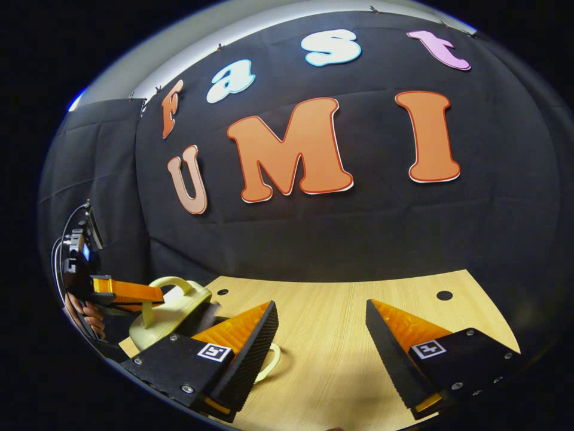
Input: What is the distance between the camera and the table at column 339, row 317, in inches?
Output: About 17.8 in.
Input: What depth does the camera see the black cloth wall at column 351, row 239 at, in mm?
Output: About 540 mm.
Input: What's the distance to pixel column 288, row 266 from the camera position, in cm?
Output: About 66.5 cm.
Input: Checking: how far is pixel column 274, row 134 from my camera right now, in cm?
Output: About 51.6 cm.
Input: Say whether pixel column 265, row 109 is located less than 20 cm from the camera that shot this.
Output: No.
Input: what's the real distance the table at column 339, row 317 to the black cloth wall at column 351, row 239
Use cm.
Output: About 26.5 cm.
